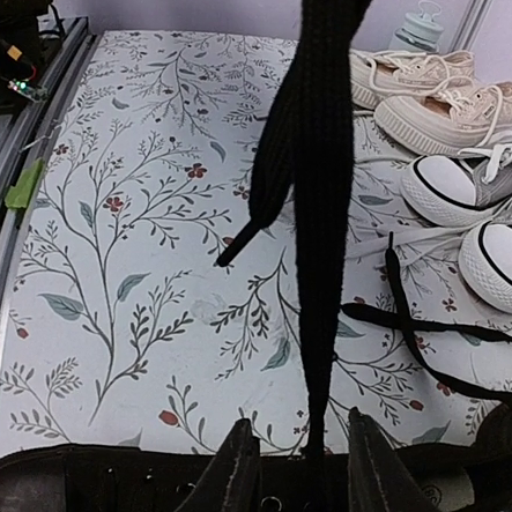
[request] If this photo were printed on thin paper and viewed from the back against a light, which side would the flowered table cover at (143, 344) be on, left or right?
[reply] right
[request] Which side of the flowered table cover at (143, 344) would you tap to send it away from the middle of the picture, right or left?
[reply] right
